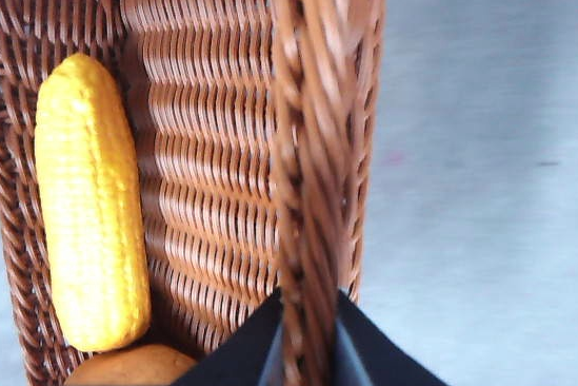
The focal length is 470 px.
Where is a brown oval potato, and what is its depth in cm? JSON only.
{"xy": [152, 364], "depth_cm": 21.5}
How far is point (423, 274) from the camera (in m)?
0.321
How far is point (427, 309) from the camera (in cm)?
32.4
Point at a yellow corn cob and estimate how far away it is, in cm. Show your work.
Position in the image: (84, 146)
Endpoints: (72, 55), (109, 349)
Apparent size = √((109 − 72)² + (349 − 55)²) = 296 px
Actual size ≈ 13.5 cm
Depth = focal length × actual size / apparent size = 470 × 13.5 / 296 = 21.4 cm
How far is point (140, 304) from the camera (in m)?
0.228
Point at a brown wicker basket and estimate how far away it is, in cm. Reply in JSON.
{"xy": [217, 44], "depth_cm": 19.0}
